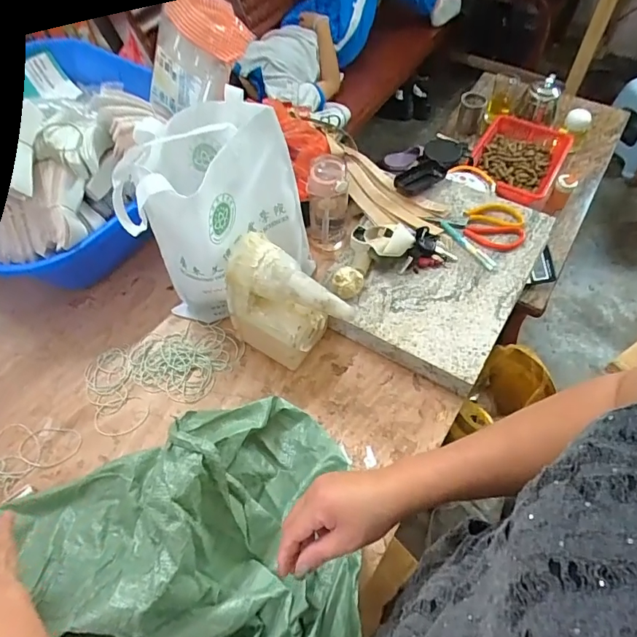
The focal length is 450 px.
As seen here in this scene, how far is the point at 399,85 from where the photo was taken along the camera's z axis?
224.2 centimetres

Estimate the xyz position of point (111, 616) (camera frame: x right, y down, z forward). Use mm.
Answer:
(-200, 287, 438)

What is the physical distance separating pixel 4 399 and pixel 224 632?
52.2 centimetres

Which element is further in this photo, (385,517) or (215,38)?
(215,38)

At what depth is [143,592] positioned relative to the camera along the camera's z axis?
17.60 inches

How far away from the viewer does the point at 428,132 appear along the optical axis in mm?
2293

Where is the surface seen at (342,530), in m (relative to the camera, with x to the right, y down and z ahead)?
(0.021, 0.187, 0.399)

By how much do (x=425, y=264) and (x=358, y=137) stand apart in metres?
1.69

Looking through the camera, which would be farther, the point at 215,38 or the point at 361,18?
the point at 361,18

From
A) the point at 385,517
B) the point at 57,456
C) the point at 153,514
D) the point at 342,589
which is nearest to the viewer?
the point at 385,517

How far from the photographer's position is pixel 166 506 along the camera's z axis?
0.46m

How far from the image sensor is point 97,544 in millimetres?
582

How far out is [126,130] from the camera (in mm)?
700

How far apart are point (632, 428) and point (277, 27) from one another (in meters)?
2.13

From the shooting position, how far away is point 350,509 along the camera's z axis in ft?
1.32

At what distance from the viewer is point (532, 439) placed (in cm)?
40.7

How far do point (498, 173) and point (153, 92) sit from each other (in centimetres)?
91.2

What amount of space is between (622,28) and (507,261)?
2.16 meters

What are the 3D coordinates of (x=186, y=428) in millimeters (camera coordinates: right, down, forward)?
(-166, 140, 575)

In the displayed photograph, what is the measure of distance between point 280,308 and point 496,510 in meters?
0.37

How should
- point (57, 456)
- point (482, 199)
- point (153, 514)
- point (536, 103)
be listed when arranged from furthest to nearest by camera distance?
point (536, 103) → point (482, 199) → point (57, 456) → point (153, 514)

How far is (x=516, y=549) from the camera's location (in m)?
0.20

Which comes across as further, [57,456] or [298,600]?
[57,456]
